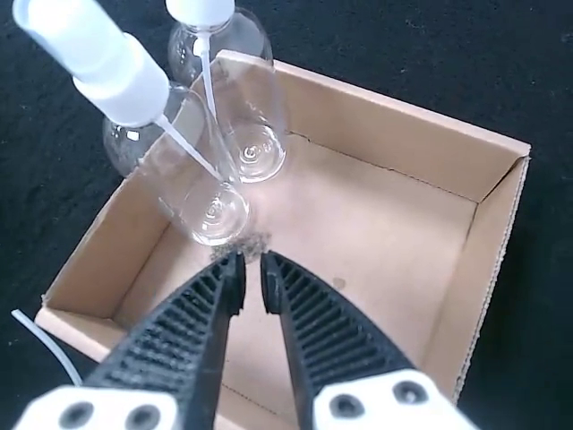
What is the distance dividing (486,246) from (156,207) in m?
0.156

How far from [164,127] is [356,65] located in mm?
157

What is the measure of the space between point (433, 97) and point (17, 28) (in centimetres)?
30.3

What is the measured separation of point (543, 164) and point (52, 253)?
272 mm

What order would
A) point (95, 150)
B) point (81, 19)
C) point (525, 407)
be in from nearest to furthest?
point (81, 19) < point (525, 407) < point (95, 150)

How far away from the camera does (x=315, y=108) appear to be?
203mm

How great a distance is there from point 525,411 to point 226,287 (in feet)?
0.489

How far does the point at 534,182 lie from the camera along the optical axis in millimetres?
212

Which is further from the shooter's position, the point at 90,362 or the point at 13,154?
the point at 13,154

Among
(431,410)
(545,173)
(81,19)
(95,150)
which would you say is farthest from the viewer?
(95,150)

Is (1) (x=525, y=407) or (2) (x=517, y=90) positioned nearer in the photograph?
(1) (x=525, y=407)

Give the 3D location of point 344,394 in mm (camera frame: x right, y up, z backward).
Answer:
(12, -35, -78)

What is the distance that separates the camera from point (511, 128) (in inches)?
8.84

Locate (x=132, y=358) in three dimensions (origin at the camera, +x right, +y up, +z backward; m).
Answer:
(-0.032, -0.032, -0.089)

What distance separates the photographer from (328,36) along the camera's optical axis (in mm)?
263

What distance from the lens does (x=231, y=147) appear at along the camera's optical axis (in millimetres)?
233

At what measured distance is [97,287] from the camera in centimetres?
18.9

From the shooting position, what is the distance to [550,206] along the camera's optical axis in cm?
20.7

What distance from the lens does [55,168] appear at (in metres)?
0.252

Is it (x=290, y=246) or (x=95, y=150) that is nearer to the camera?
(x=290, y=246)

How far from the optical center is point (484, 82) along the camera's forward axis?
237mm

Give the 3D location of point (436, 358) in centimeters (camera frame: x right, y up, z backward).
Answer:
(6.5, -6.1, -17.0)

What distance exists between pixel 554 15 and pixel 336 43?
135 millimetres
